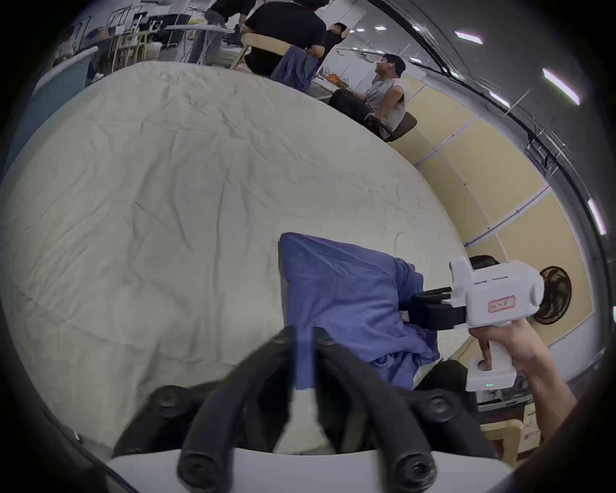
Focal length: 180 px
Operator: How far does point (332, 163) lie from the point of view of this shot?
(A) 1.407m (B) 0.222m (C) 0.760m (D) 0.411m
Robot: (D)
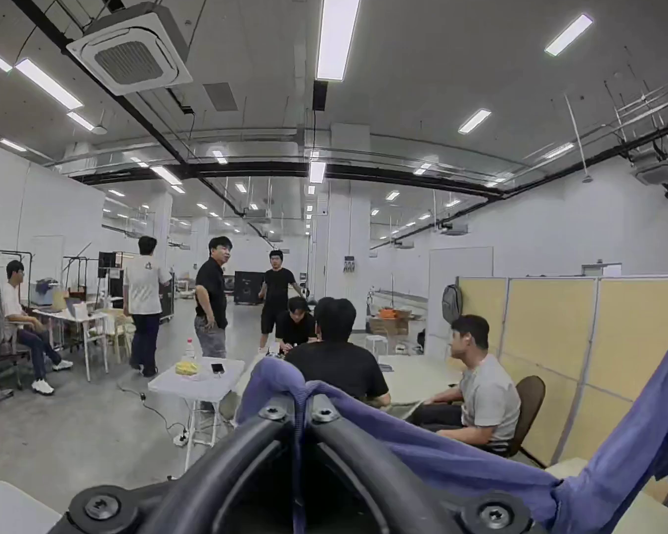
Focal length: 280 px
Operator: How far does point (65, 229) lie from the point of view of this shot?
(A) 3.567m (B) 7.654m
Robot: (A)
